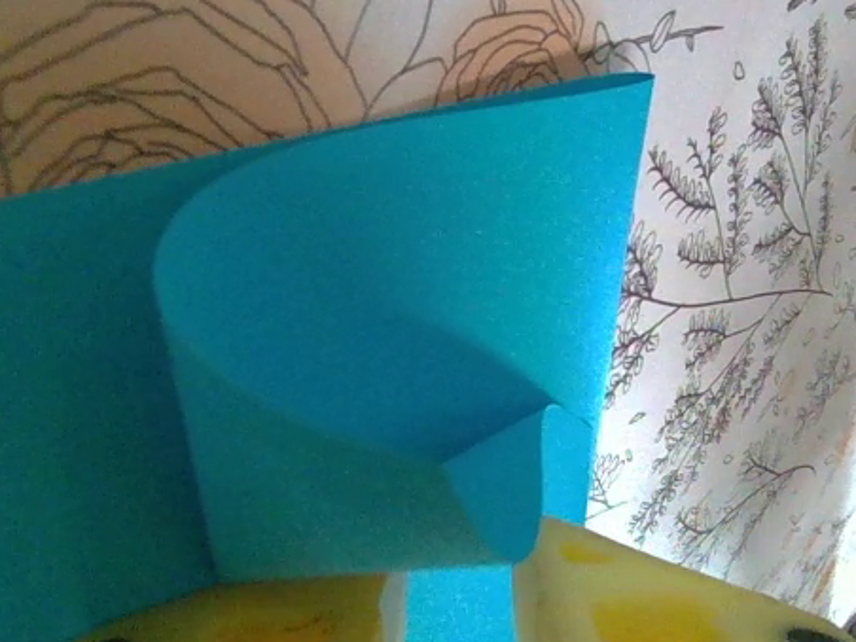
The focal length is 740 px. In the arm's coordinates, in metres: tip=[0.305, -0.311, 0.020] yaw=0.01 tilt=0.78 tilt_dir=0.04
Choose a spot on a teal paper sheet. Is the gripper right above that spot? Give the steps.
Teal paper sheet: at (387, 292)
Spot straight below the gripper: (442, 544)
Error right in the picture ≈ -0.007 m
Error up in the picture ≈ 0.038 m
Picture right, in the arm's axes = (cos(yaw), sin(yaw)) = (cos(0.01), sin(0.01)) = (1.000, 0.010)
Picture up, in the arm's axes = (-sin(yaw), cos(yaw)) = (-0.010, 1.000)
Move = error right * picture right + error up * picture up = -0.007 * (1.000, 0.010) + 0.038 * (-0.010, 1.000) = (-0.007, 0.038) m
Goal = tip + move = (0.305, -0.311) + (-0.007, 0.038) = (0.298, -0.273) m
Distance to move = sqrt((-0.007)^2 + 0.038^2) = 0.039 m
Lined up (within 0.02 m)? 0.039 >= 0.02, so no
